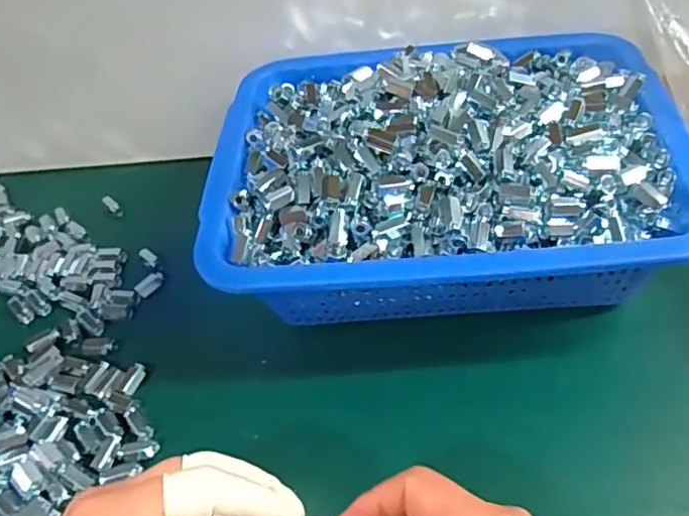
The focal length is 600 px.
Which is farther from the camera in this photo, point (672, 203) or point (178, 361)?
point (178, 361)

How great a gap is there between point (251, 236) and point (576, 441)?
0.230m

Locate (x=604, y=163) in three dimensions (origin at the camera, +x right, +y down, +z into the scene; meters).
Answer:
(0.154, -0.056, 0.341)

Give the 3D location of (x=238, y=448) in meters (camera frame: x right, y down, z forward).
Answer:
(-0.063, 0.116, 0.376)

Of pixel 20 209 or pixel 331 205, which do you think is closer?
pixel 331 205

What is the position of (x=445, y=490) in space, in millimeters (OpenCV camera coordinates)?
(45, 102, 261)

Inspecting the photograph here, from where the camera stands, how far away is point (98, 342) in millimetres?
445

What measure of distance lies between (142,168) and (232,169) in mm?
210

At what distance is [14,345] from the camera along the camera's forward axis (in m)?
0.454

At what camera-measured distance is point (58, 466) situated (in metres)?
0.375

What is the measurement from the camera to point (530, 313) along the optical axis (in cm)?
40.2

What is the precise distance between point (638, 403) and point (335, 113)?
26.8 cm

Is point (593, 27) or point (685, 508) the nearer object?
point (685, 508)

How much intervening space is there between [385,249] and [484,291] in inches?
2.76

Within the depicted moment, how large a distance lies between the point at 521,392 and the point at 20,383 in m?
0.330

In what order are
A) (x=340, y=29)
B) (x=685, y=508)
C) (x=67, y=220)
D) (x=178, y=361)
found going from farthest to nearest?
(x=67, y=220), (x=340, y=29), (x=178, y=361), (x=685, y=508)

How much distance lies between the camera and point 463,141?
35.3 cm

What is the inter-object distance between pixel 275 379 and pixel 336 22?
0.272 meters

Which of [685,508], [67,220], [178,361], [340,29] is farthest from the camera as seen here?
[67,220]

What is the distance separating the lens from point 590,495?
1.065ft

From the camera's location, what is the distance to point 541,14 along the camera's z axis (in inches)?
17.69

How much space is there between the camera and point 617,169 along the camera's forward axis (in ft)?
1.106

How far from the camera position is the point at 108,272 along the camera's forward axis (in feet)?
1.606
